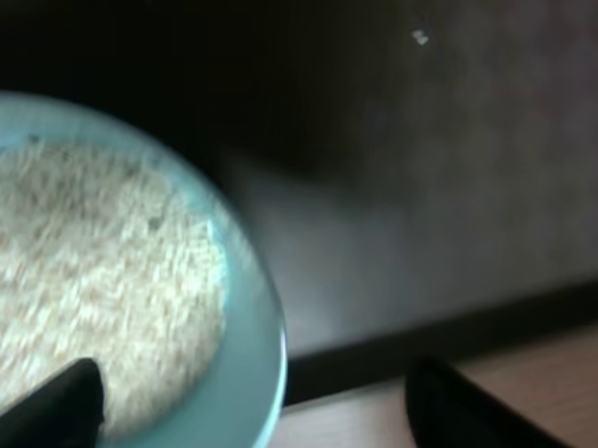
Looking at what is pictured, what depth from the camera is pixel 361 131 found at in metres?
0.142

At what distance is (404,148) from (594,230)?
3.06 inches

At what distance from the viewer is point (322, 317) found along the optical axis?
0.158 m

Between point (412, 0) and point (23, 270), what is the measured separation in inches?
5.42

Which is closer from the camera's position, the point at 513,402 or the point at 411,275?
the point at 411,275

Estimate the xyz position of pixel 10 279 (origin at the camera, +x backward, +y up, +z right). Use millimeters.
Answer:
(-124, -16, -84)

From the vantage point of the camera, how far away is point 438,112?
0.144 meters

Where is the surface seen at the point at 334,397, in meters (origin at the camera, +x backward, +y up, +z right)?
(-0.159, -0.060, 0.012)

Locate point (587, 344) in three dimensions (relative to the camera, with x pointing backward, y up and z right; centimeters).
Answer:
(-18.7, -4.7, 11.1)

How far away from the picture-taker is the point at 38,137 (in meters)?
0.121

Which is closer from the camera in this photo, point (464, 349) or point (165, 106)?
point (165, 106)

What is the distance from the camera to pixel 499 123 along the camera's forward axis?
14.9 cm

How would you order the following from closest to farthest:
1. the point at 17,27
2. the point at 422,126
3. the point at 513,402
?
the point at 17,27, the point at 422,126, the point at 513,402

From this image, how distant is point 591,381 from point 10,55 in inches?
9.34

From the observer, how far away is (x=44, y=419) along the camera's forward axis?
0.066 metres

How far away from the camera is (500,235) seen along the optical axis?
0.161 metres

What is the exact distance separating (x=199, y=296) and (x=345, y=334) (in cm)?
5.5

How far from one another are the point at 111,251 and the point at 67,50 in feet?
0.190

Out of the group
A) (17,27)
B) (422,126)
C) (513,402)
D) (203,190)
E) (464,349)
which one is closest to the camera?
(203,190)

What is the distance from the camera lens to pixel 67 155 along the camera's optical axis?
0.414ft

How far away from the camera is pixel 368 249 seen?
0.153 metres

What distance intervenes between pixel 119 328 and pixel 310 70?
97 mm

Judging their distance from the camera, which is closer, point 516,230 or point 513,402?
point 516,230
